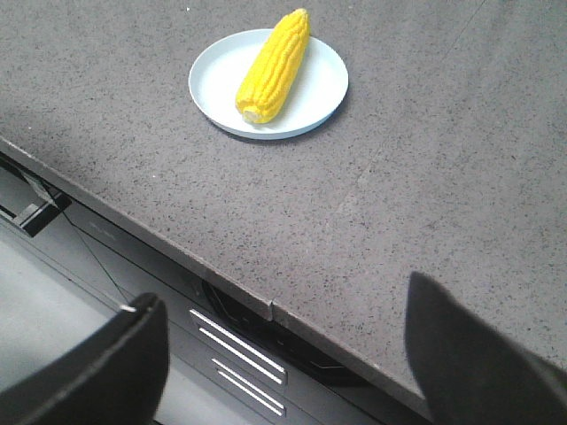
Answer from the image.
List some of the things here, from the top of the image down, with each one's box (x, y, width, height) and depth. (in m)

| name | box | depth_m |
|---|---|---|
| yellow corn cob | [236, 9, 73, 114] | 0.455 |
| white plate | [189, 29, 159, 111] | 0.528 |

